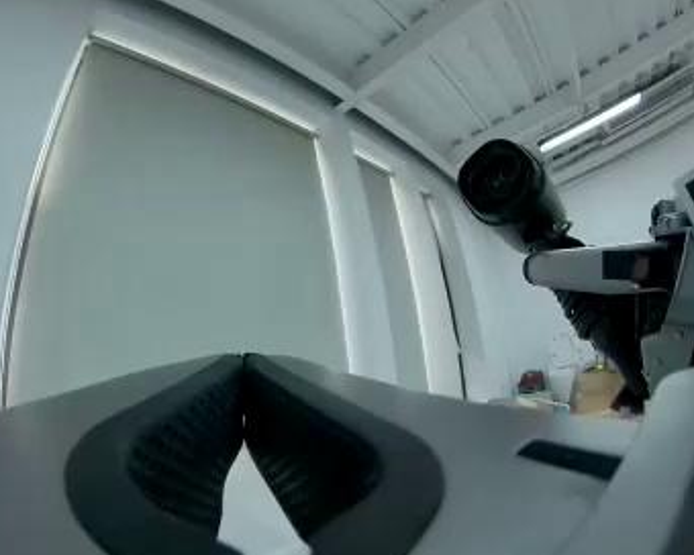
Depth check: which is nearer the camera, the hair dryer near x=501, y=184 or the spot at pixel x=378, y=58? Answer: hair dryer near x=501, y=184
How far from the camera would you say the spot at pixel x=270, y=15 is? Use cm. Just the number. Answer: 138.8
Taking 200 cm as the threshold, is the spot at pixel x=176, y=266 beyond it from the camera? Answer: No.
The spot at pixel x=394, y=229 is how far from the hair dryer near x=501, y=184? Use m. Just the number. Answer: 2.601
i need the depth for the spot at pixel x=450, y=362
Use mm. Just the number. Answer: 2725
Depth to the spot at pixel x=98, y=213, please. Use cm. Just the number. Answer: 86.5
